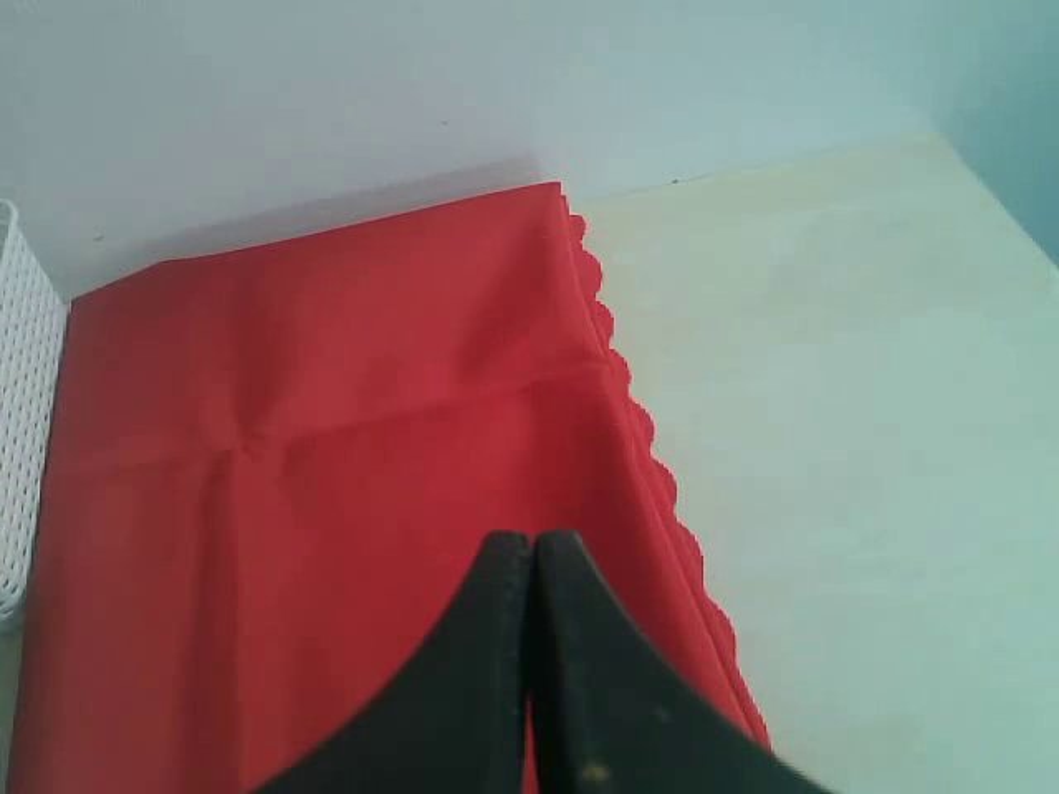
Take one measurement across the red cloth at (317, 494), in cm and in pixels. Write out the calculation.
Physical size ≈ 30.0 cm
Endpoints: (41, 521), (654, 462)
Size in the image = √((654 − 41)² + (521 − 462)²) = 616 px
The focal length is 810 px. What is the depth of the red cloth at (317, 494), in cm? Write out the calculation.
Depth = focal length × physical size / size in the image = 810 × 30.0 / 616 = 39.4 cm
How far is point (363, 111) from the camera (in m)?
0.454
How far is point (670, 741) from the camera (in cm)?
6.8
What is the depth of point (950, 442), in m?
0.417
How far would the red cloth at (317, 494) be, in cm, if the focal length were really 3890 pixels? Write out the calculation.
Depth = focal length × physical size / size in the image = 3890 × 30.0 / 616 = 189.4 cm
